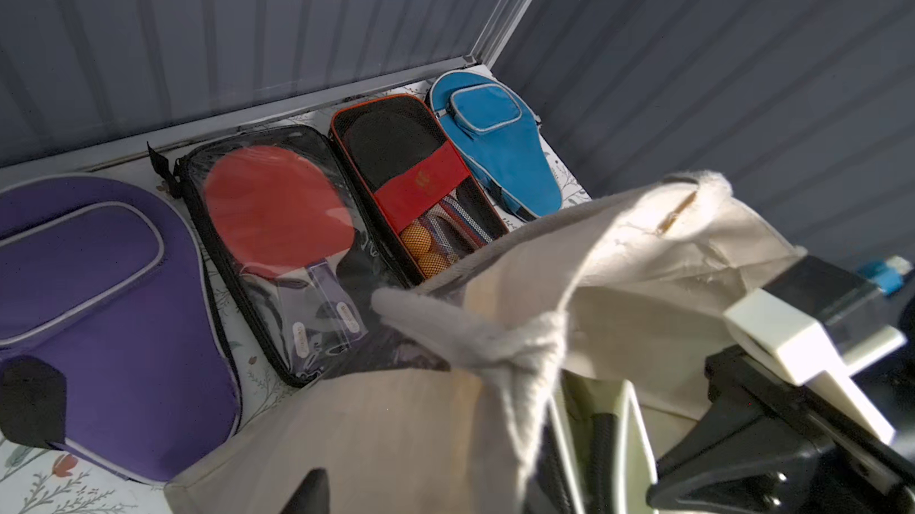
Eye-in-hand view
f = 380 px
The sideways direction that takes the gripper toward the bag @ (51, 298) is left.
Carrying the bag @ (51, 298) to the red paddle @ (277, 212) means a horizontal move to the right in the frame.
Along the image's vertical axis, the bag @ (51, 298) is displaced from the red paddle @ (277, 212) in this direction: down.
